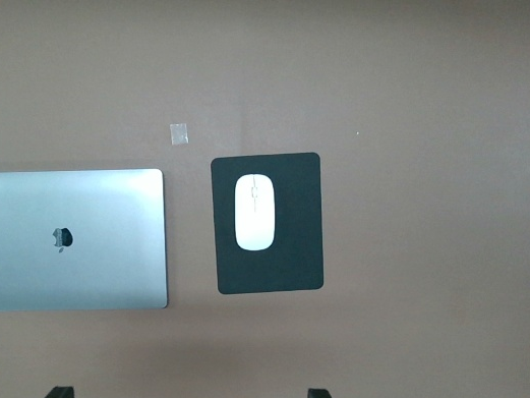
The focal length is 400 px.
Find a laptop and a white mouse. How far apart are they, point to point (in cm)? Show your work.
Laptop: at (58, 239), depth ≈ 59.2 cm
White mouse: at (252, 192), depth ≈ 59.2 cm
Difference across the image ≈ 30.0 cm
Depth difference = 59.2 - 59.2 = 0.0 cm
Distance = √(difference across the image² + depth difference²) = √(30.0² + 0.0²) = 30.0 cm
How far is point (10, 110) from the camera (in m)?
0.582
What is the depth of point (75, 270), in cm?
59.7
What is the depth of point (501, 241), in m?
0.599
